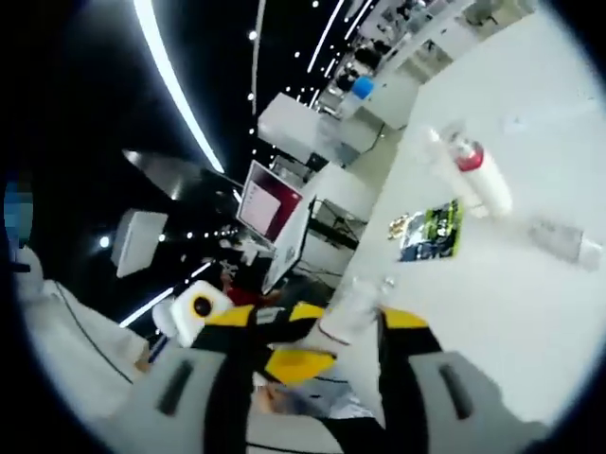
Question: Looking at this photo, is the point at column 369, row 376 farther from the camera than the point at column 458, row 113? Yes or no?
Answer: no

Question: Determine whether the point at column 206, row 311 or the point at column 226, row 362 is closer to the camera.
Answer: For the point at column 206, row 311 versus the point at column 226, row 362, closer to the camera is the point at column 226, row 362.

Question: Quick sanity check: the point at column 470, row 214 more than 11 cm out from the camera? Yes or no?
Answer: yes

Question: If you stretched a string from the point at column 226, row 362 straight to the point at column 470, row 214, how long would it be? Report lengths in cm.
Answer: The real-world distance between the point at column 226, row 362 and the point at column 470, row 214 is approximately 37.6 cm.

Question: How far off is the point at column 417, row 246 from whoever took this picture? Report lengths in cm.
Answer: Relative to the camera, the point at column 417, row 246 sits at a depth of 36.7 cm.

Question: What depth would a depth sensor at the camera report for the point at column 439, row 217? Report lengths in cm.
Answer: The range from the camera to the point at column 439, row 217 is 34.0 cm.

Question: The point at column 417, row 246 from the point at column 458, row 113, distance? Report lengths in cm.
Answer: As the crow flies, the point at column 417, row 246 to the point at column 458, row 113 is 40.2 cm.

Question: how far is the point at column 206, row 311 from the point at column 439, row 217 in real life
Report lengths in cm.
Answer: The distance of the point at column 439, row 217 from the point at column 206, row 311 is about 41.2 cm.

